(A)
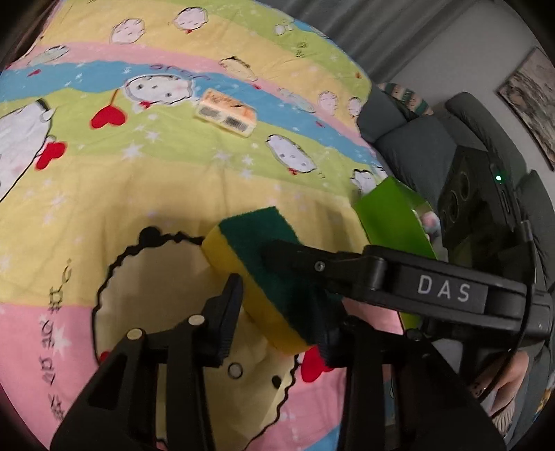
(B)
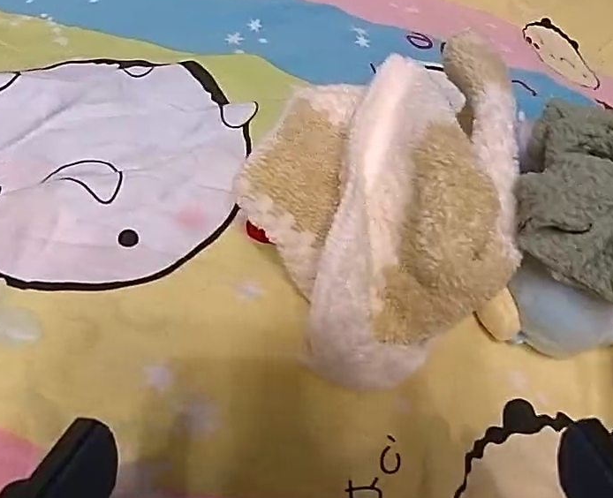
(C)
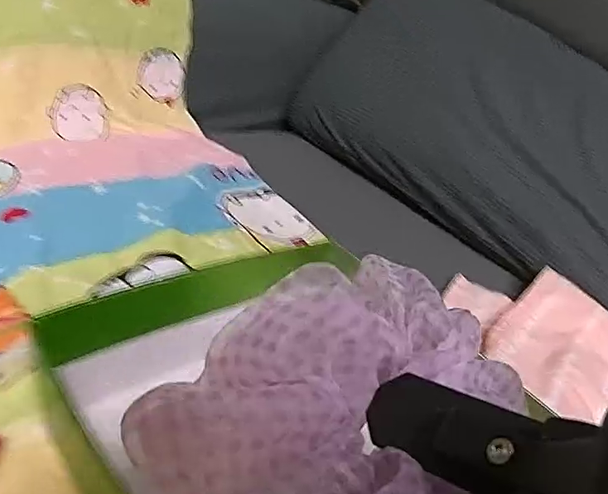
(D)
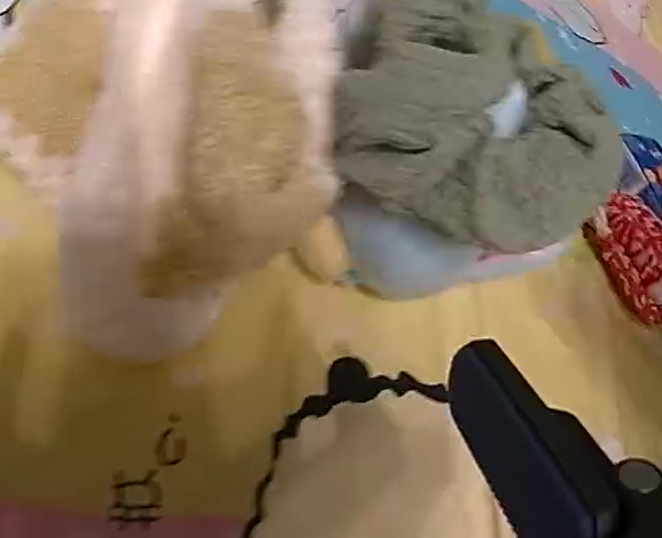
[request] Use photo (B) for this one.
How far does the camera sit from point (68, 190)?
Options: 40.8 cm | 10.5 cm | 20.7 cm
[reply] 20.7 cm
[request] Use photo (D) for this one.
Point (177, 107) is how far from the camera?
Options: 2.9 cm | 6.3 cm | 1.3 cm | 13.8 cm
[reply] 13.8 cm
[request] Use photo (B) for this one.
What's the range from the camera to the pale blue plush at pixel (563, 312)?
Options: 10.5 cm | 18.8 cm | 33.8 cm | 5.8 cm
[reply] 18.8 cm
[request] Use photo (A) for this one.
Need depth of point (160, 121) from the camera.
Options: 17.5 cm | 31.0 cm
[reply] 17.5 cm
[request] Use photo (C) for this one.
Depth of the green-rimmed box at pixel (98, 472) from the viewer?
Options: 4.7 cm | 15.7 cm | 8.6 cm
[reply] 15.7 cm
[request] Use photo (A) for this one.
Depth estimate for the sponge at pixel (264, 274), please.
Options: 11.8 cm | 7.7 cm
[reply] 11.8 cm
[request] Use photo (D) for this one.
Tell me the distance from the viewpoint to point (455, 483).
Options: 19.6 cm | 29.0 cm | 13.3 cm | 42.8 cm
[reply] 19.6 cm
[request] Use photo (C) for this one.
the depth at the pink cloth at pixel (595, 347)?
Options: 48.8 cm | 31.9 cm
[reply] 48.8 cm
